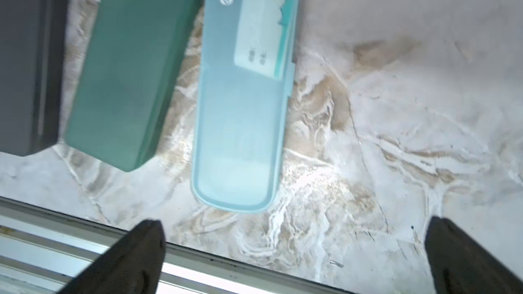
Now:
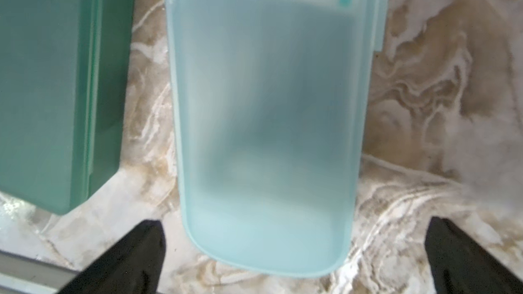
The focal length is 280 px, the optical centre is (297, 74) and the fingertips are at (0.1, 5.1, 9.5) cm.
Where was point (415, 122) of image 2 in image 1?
[311, 132]
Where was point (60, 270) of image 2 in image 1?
[98, 227]
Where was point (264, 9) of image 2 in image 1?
[243, 75]
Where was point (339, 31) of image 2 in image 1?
[273, 87]
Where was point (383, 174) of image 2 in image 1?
[297, 160]
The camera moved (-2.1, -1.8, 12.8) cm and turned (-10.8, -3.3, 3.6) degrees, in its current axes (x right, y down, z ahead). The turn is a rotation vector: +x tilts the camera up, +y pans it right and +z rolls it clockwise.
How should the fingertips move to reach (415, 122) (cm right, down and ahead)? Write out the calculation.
In image 1: (311, 132)
Lens distortion: small
Without the rotation = (311, 132) rotated by (10.8, 3.3, -3.6) degrees = (329, 77)
Disparity in x = 329 − 415 = -86 px
Pixels from centre = 329 − 297 = 32 px
Depth = (focal length × move right − pixels from centre × move ahead) / disparity = (280 × (-2.1) − 32 × 12.8) / (-86) = (-588 − 409.6) / (-86) = -997.6 / (-86) = 11.6 cm
Right of the camera = (x − centre x) × depth / focal length = (415 − 297) × 11.6 / 280 = 4.9 cm
Down from the camera = (y − centre y) × depth / focal length = (122 − 74) × 11.6 / 280 = 2.0 cm
From the fingertips = (right, down, depth) − fingertips = (4.9, 2.0, 11.6) − (0.1, 5.1, 9.5) = (4.8, -3.1, 2.1) cm
If I closed now, would that point be between the fingertips? no
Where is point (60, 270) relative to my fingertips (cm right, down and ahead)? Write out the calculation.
In image 1: (98, 227)
Lens distortion: small
Without the rotation = (98, 227) rotated by (10.8, 3.3, -3.6) degrees = (143, 170)
Disparity in y = 170 − 270 = -100 px
Pixels from centre = 170 − 74 = 96 px
Depth = (focal length × move down − pixels from centre × move ahead) / disparity = (280 × (-1.8) − 96 × 12.8) / (-100) = (-504 − 1228.8) / (-100) = -1732.8 / (-100) = 17.3 cm
Right of the camera ≈ -14.7 cm
Down from the camera ≈ 11.4 cm
From the fingertips = (right, down, depth) − fingertips = (-14.7, 11.4, 17.3) − (0.1, 5.1, 9.5) = (-14.8, 6.3, 7.8) cm
If I closed now, would that point be between the fingertips? no
